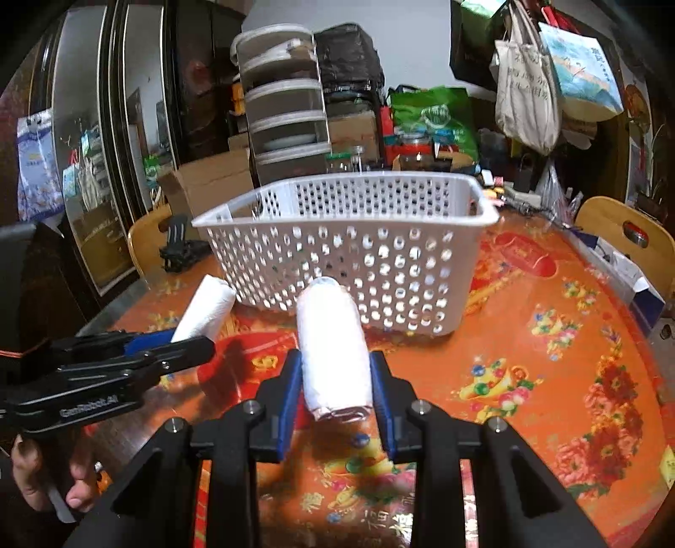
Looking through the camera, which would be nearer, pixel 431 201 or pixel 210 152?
pixel 431 201

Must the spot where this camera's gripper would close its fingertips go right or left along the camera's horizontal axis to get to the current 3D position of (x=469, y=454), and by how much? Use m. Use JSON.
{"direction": "right", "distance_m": 0.040}

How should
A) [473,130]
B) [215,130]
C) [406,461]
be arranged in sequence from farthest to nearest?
[215,130] > [473,130] > [406,461]

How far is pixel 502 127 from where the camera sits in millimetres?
639

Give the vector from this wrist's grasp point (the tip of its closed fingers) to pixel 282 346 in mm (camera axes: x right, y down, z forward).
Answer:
(-55, 22, 131)

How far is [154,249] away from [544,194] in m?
1.284

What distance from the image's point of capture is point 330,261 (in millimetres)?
213

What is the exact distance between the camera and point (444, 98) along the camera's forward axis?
0.847 meters

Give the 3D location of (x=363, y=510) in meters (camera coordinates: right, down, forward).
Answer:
(0.017, 0.138, 0.117)

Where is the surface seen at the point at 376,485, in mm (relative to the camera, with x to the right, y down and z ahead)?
(27, 127, 132)

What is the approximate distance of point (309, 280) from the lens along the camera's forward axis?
23.6 cm

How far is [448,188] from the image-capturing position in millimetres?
316

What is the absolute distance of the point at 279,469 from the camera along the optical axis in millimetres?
148

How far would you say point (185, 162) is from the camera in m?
0.902

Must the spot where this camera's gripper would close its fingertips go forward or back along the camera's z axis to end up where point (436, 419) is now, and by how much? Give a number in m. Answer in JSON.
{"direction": "back", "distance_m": 0.062}

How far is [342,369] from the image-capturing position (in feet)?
0.354

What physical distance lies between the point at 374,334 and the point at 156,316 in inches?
13.14

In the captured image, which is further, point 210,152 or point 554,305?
point 210,152

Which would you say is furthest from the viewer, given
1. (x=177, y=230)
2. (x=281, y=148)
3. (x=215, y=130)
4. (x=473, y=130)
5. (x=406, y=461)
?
(x=215, y=130)

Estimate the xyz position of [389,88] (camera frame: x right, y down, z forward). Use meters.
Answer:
(0.303, -1.126, 1.109)

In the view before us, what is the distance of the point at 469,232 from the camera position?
15.9cm

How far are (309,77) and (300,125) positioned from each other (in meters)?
0.168

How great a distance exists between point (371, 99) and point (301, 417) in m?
1.201

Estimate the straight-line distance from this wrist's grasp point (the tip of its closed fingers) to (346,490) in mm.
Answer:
94

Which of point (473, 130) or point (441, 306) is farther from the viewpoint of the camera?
point (473, 130)

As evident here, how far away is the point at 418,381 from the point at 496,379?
0.072m

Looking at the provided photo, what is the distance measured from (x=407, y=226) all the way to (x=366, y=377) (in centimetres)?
11.0
